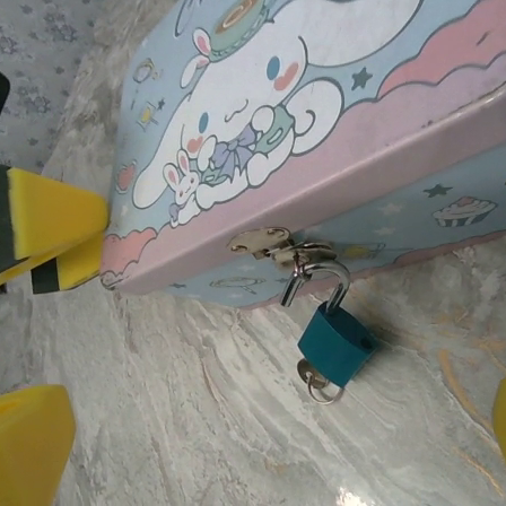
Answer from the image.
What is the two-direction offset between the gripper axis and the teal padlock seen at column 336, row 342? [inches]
right: 0.7, then down: 1.1
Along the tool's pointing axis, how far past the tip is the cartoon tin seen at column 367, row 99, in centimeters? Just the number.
3.2
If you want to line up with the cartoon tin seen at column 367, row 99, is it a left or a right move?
right
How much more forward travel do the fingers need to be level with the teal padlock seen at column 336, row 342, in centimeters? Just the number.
5.2
